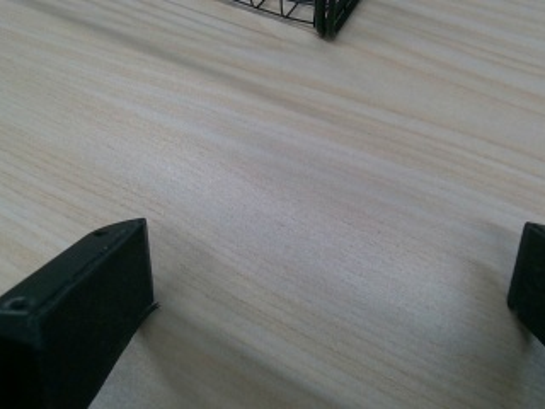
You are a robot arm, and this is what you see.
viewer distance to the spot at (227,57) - 13.5 cm
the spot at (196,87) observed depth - 12.9 cm
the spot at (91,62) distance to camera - 13.8 cm
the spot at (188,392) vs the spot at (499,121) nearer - the spot at (188,392)
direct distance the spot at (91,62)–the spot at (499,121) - 14.4 cm
